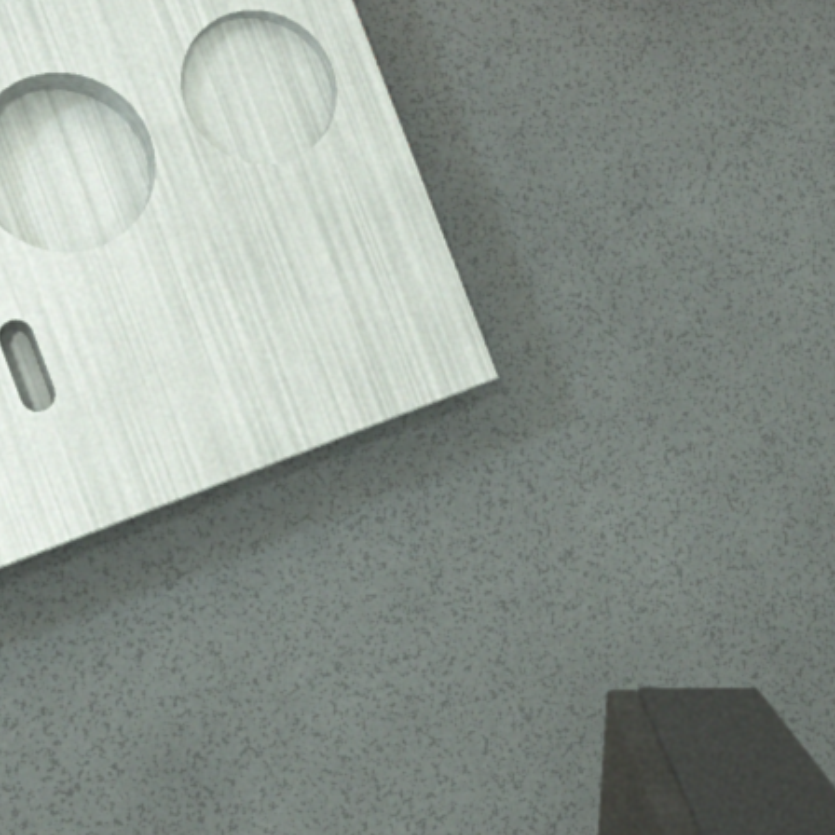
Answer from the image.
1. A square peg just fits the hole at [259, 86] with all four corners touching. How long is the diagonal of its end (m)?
0.037
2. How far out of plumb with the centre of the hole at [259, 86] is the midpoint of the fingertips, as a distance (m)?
0.144
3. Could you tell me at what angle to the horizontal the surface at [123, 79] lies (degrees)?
0
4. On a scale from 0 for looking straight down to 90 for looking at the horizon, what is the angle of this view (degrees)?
19
